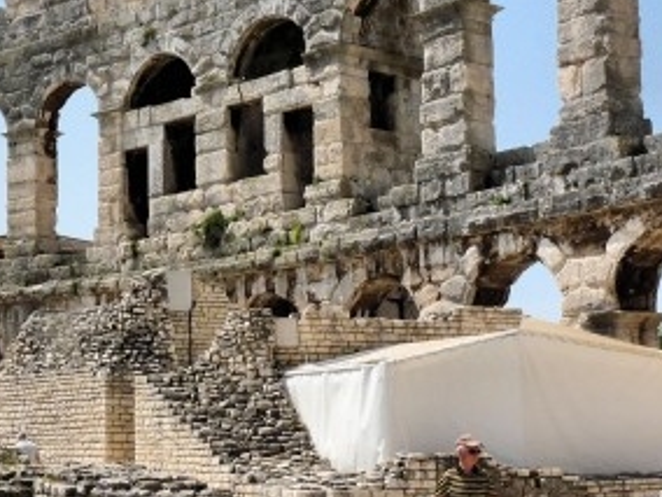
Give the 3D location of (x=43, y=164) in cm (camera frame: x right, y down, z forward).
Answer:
(-598, -176, 2681)

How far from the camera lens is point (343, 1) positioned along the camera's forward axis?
21.8m

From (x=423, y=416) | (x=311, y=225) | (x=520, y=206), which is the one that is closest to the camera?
(x=423, y=416)

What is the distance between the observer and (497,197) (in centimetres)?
1849

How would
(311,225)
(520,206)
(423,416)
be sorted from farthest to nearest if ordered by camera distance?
(311,225), (520,206), (423,416)

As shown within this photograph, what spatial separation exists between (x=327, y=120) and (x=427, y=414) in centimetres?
890

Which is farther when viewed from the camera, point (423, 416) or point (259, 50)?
point (259, 50)

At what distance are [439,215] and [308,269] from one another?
272 centimetres

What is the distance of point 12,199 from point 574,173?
13396 millimetres

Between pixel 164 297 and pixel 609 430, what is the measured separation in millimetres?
6098

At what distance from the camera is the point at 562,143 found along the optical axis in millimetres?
18229

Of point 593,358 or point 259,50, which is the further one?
point 259,50

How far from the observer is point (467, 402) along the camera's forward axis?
1395cm

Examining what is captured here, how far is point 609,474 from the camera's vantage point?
1477 cm

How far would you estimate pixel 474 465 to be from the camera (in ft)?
32.3

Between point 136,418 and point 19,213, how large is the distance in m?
12.2

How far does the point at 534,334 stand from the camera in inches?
566

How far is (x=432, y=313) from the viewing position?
1685 cm

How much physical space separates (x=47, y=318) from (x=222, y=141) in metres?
5.56

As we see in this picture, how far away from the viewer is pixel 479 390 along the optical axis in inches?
552

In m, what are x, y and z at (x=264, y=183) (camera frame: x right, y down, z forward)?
(-1.15, -1.12, 22.52)

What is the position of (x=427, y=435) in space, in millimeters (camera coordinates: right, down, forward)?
(994, 1937, 13710)

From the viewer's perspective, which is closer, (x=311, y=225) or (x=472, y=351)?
(x=472, y=351)
